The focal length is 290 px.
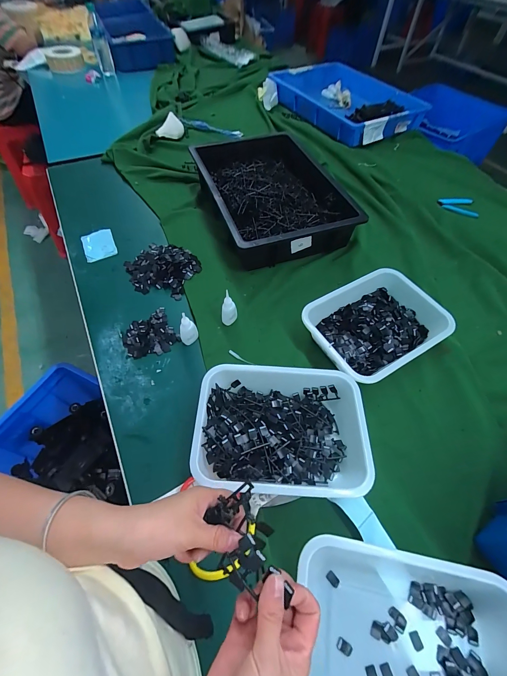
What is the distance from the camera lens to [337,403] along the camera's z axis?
492 mm

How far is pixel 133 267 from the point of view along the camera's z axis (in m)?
0.681

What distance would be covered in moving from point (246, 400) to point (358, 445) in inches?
7.53

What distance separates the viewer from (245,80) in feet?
3.906

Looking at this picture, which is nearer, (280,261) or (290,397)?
(290,397)

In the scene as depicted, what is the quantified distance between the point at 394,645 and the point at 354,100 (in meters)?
1.464

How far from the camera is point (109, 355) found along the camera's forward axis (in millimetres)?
562

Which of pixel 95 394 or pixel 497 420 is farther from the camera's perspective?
pixel 95 394

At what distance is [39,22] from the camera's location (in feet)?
4.652

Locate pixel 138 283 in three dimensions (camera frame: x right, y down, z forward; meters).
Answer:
(-0.261, -0.125, 0.660)

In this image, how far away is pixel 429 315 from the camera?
0.579 metres

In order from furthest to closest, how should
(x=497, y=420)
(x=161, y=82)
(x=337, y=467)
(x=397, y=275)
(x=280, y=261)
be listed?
(x=161, y=82), (x=280, y=261), (x=397, y=275), (x=497, y=420), (x=337, y=467)

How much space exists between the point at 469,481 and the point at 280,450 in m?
0.295

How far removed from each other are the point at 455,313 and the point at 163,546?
670mm

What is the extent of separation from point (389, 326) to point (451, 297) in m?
0.205

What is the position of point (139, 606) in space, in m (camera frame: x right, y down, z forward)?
(-0.097, 0.227, 0.246)

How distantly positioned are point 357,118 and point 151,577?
1241 millimetres

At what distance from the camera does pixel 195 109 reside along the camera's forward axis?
112.6cm

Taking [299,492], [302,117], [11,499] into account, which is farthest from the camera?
[302,117]

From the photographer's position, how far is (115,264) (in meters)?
0.702

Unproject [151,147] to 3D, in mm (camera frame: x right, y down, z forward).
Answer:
(-331, -622, 945)

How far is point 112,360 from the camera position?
1.819 ft

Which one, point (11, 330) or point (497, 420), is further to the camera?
point (11, 330)
